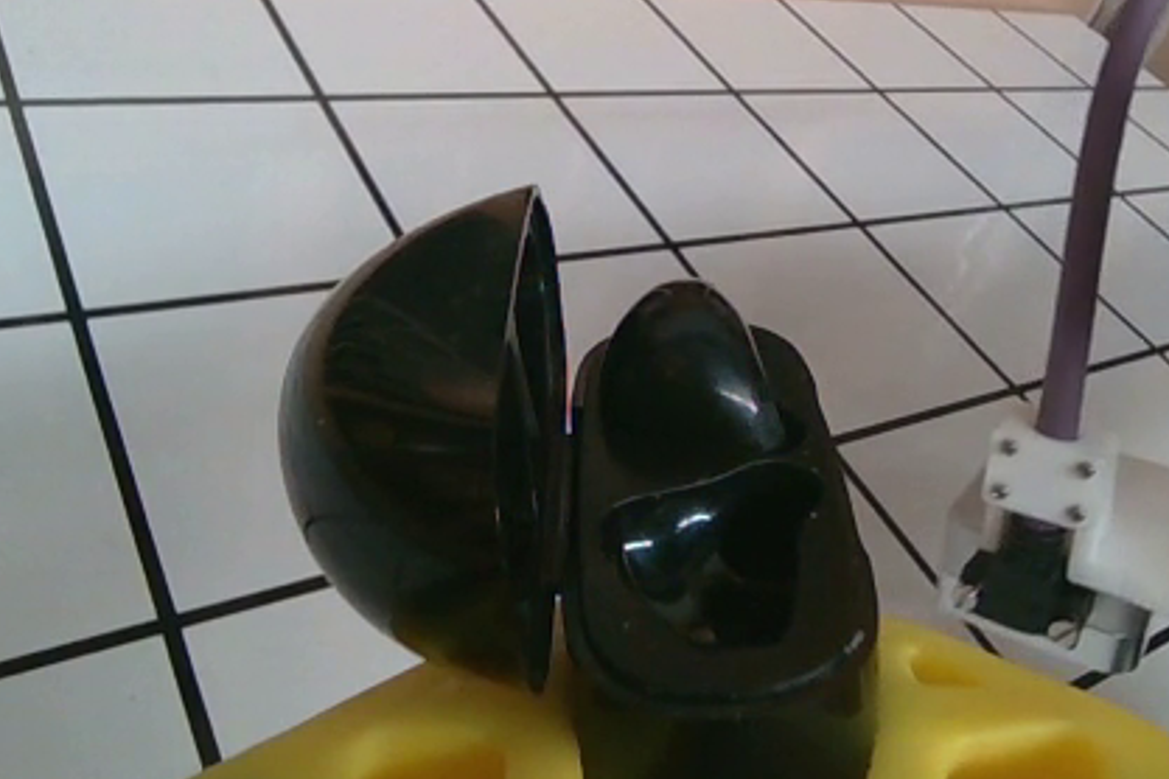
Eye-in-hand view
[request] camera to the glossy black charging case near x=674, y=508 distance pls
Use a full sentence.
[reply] The glossy black charging case near x=674, y=508 has a depth from the camera of 7.6 cm.
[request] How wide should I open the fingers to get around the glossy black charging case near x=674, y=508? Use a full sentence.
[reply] Width-wise, the glossy black charging case near x=674, y=508 comes in at 4.6 cm.
